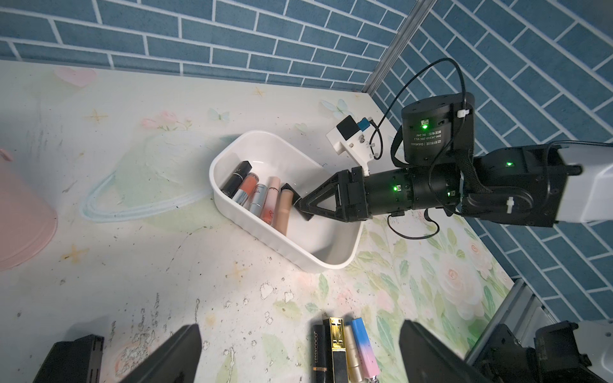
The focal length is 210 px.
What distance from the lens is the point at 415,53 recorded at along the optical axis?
0.66 metres

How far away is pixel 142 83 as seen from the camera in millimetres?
411

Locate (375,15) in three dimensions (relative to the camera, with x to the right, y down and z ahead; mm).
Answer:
(207, -483, 584)

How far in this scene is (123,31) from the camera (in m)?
0.39

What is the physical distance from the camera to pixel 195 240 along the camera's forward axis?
31.0cm

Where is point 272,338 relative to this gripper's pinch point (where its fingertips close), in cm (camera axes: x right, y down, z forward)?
(-3.7, 11.6, 19.2)

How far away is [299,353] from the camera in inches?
11.46

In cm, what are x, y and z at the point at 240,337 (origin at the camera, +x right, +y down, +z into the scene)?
(-7.5, 15.8, 27.4)

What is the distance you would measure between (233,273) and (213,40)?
459 millimetres

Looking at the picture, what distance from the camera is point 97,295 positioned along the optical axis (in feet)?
0.79

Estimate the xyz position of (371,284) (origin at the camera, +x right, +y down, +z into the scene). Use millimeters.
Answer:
(130, 135, 388)

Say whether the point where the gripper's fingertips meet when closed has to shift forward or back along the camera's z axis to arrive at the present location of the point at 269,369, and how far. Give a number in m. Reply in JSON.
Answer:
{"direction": "forward", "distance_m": 0.174}

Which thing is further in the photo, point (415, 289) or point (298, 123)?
point (298, 123)

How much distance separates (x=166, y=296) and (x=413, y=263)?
17.72 inches

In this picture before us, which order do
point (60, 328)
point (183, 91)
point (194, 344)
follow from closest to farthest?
point (194, 344) < point (60, 328) < point (183, 91)

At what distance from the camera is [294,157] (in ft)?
1.30

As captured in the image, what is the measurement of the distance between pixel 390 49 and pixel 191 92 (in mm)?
630

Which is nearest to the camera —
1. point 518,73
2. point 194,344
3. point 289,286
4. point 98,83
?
point 194,344

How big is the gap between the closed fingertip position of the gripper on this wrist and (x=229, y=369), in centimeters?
22.2

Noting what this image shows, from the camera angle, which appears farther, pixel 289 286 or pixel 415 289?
pixel 415 289

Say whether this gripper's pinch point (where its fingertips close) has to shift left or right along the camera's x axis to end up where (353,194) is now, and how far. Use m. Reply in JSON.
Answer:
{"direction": "right", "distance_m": 0.071}

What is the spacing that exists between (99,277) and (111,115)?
25.4cm

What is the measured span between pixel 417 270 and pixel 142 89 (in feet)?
2.09

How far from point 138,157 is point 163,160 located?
0.04 meters

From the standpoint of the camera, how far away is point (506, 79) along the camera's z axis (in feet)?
1.70

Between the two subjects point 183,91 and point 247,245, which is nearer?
point 247,245

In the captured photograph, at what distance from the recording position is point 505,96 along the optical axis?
1.721 ft
